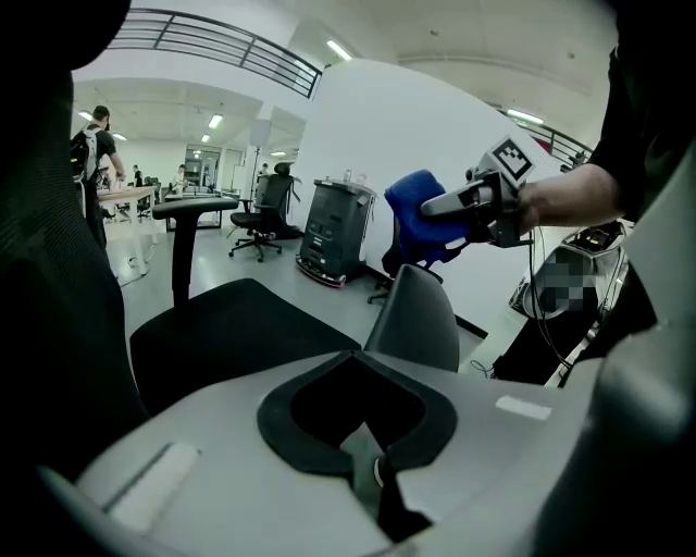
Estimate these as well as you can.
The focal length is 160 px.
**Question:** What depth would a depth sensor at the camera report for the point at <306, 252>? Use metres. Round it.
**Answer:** 1.8

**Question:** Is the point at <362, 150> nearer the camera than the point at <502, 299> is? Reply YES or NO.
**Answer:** NO

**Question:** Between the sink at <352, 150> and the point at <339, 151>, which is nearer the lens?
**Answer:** Sink not visible

